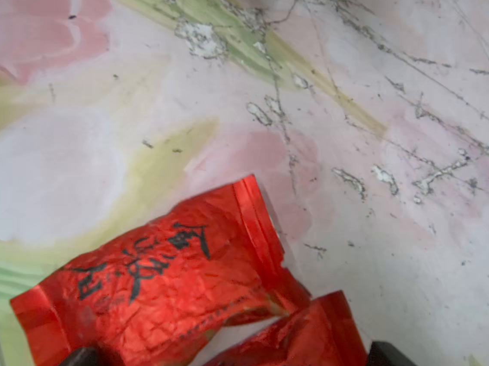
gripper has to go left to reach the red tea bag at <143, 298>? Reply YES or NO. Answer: YES
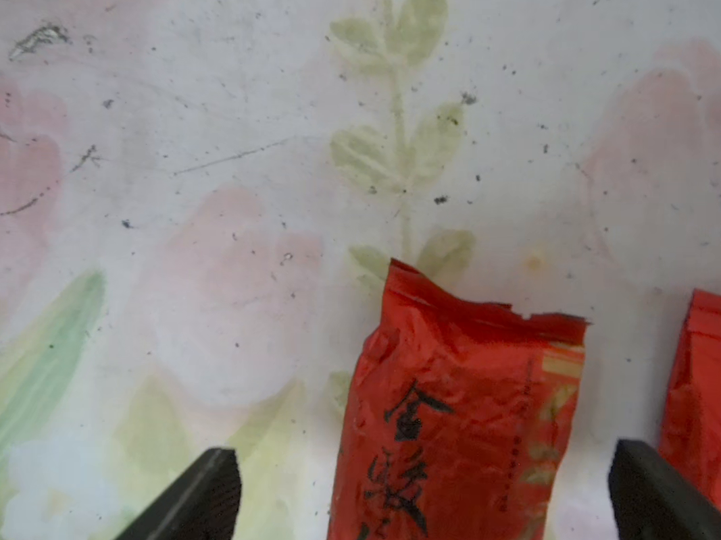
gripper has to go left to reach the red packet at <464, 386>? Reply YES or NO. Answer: NO
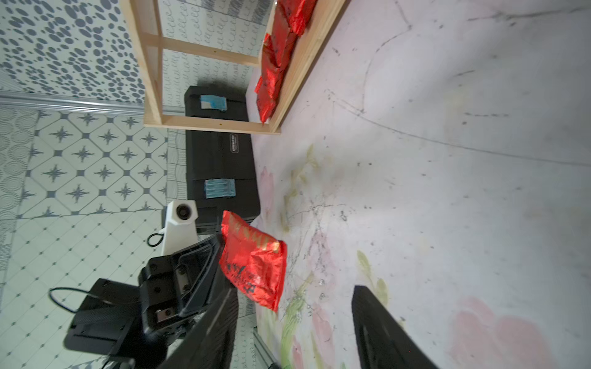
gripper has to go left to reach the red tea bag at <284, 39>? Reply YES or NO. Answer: YES
